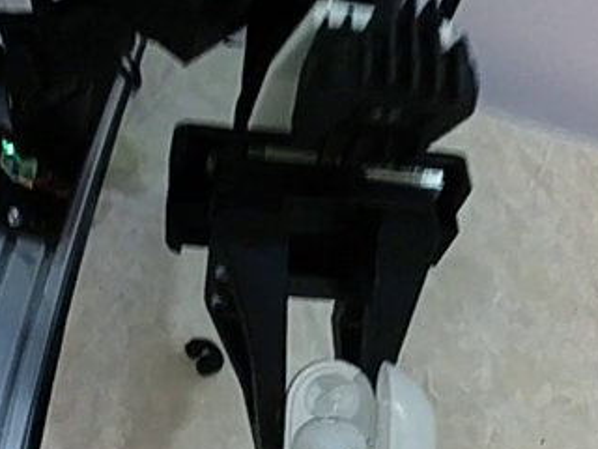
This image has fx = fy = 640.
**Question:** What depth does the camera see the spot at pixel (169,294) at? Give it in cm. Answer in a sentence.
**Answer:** Along the camera's viewing axis, the spot at pixel (169,294) is 44.0 cm out.

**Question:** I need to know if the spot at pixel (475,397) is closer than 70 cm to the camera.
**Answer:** Yes.

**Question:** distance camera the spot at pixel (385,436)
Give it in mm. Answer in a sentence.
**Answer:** The range from the camera to the spot at pixel (385,436) is 151 mm.

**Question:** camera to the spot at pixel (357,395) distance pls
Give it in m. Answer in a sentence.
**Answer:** The spot at pixel (357,395) is at a depth of 0.166 m.

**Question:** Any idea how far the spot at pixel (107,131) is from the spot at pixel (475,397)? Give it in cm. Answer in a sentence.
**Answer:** The 3D distance between the spot at pixel (107,131) and the spot at pixel (475,397) comes to 35.6 cm.

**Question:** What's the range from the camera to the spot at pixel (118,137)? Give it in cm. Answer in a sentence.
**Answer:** The spot at pixel (118,137) appears at a camera distance of 49.8 cm.

